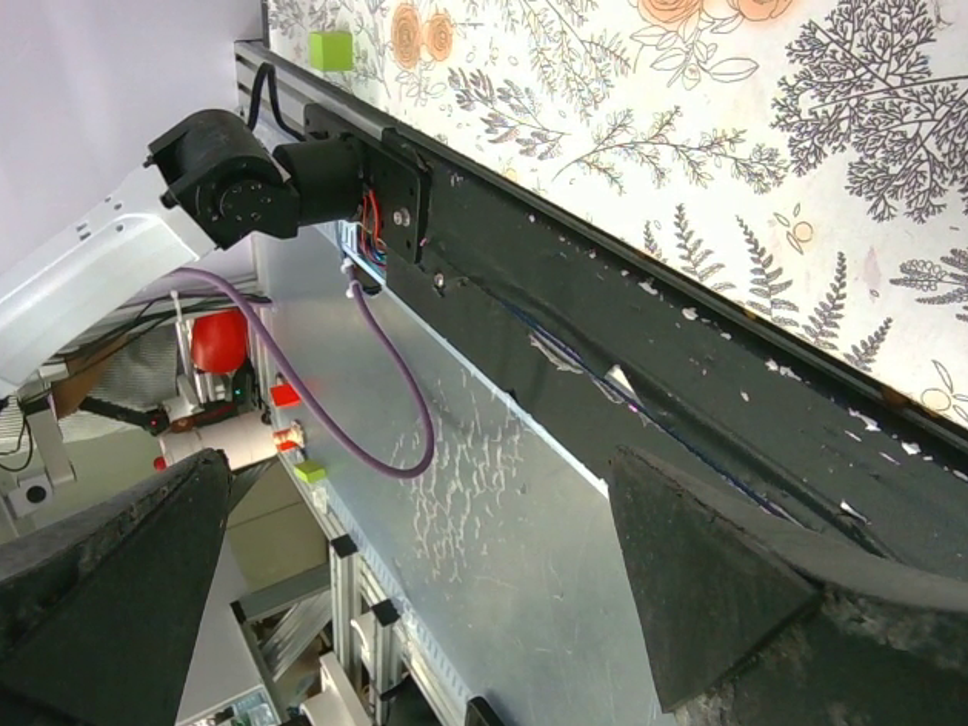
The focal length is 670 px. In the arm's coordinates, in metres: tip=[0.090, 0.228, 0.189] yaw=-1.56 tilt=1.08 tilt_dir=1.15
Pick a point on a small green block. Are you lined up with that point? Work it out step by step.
Small green block: pixel (331, 42)
Spot straight below the gripper: (873, 296)
Offset right in the image ≈ -0.411 m
Offset up in the image ≈ 0.070 m
Image right, in the arm's axes = (cos(yaw), sin(yaw)) = (cos(-1.56), sin(-1.56)) = (0.011, -1.000)
Image up, in the arm's axes = (-sin(yaw), cos(yaw)) = (1.000, 0.011)
Move = offset right × image right + offset up × image up = -0.411 × (0.011, -1.000) + 0.070 × (1.000, 0.011) = (0.065, 0.412) m
New position = tip + move = (0.090, 0.228) + (0.065, 0.412) = (0.155, 0.640) m
Distance to move = √(0.065² + 0.412²) = 0.417 m
Lined up (within 0.02 m)? 0.417 ≥ 0.02, so no
